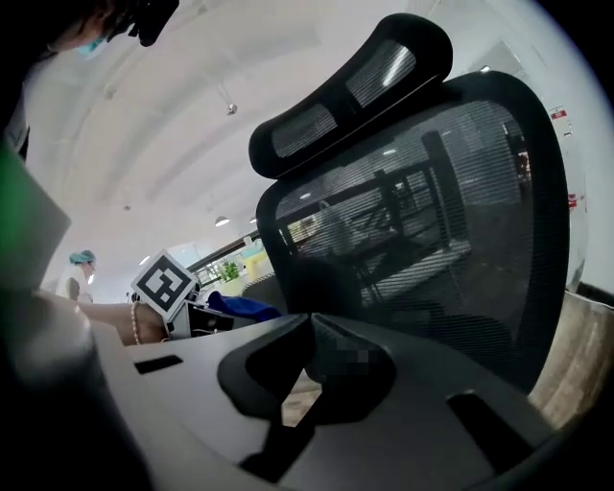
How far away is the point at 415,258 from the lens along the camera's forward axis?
0.163m

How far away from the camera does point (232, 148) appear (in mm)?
3103

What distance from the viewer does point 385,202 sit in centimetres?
17.8

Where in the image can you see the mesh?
(422, 222)

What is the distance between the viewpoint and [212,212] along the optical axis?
16.755ft

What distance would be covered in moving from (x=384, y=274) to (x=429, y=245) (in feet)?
0.238

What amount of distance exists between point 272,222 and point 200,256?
23.466ft

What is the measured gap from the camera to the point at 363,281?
0.211 meters

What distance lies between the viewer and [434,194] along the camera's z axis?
13.7 cm

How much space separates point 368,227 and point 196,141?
4111mm

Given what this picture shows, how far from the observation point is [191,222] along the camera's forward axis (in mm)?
4794

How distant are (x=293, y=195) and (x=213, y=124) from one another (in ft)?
12.100

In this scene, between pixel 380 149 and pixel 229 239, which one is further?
pixel 229 239

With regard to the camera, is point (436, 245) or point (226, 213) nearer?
point (436, 245)

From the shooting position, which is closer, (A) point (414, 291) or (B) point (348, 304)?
(A) point (414, 291)

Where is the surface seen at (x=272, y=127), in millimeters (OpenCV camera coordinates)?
(-78, -236, 241)

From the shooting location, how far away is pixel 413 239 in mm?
163

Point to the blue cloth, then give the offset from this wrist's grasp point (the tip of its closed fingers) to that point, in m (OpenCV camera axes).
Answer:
(240,308), offset (-0.108, 0.051, 0.102)

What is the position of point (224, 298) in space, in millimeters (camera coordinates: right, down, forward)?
(-147, 92, 213)
